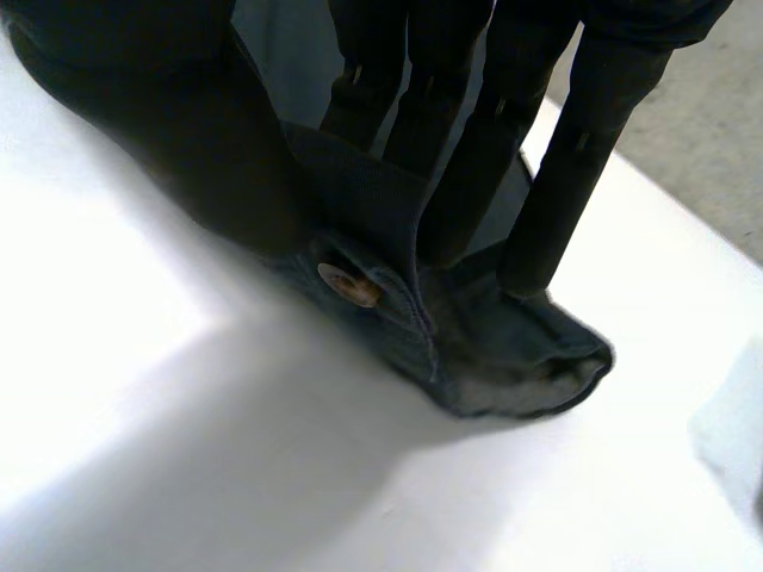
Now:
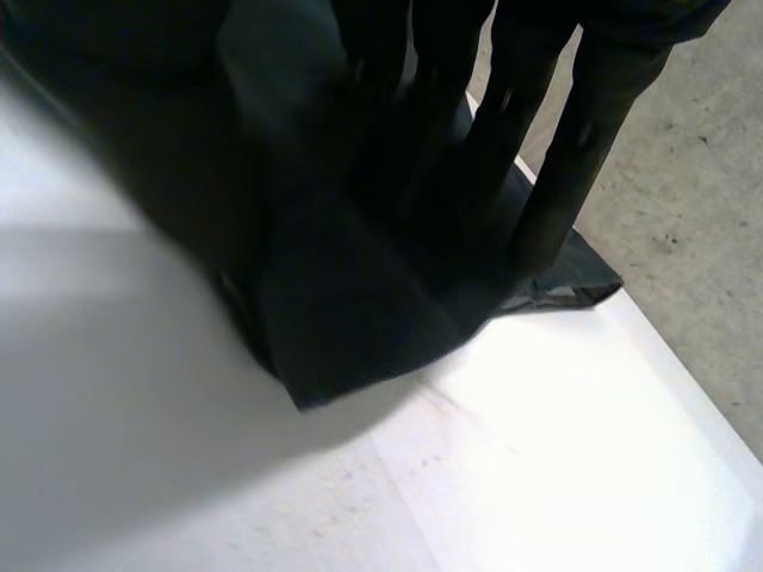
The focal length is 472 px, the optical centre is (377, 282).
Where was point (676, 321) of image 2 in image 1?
[673, 168]
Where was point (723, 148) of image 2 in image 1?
out of view
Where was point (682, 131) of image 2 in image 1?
out of view
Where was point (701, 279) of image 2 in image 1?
[690, 119]
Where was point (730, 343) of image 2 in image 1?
[731, 176]
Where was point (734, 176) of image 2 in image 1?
out of view
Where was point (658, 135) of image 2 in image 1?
out of view
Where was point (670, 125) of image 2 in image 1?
out of view
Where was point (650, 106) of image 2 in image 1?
out of view
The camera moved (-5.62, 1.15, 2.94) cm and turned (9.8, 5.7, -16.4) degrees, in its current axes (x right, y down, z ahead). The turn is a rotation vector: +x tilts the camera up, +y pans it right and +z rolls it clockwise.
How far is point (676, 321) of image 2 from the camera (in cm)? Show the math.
Same point in image 1: (673, 168)
Lens distortion: small
With the camera's turn undone = (673, 168) rotated by (-9.8, -5.7, 16.4) degrees = (616, 329)
Disparity in x = 616 − 676 = -60 px
Pixels from centre = 616 − 377 = 239 px
Depth = (focal length × move right − pixels from centre × move ahead) / disparity = (472 × (-5.62) − 239 × 2.94) / (-60) = (-2652.64 − 702.66) / (-60) = -3355.3 / (-60) = 55.9 cm
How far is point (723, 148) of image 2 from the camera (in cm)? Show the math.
Same point in image 1: out of view, so can't triangulate
Depth ≈ 52.3 cm
